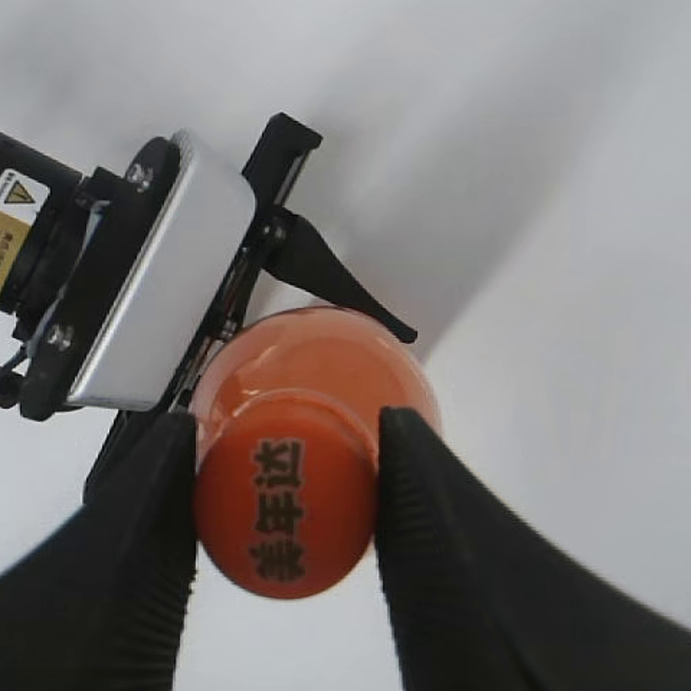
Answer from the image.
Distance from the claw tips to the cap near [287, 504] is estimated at 0.013 metres.
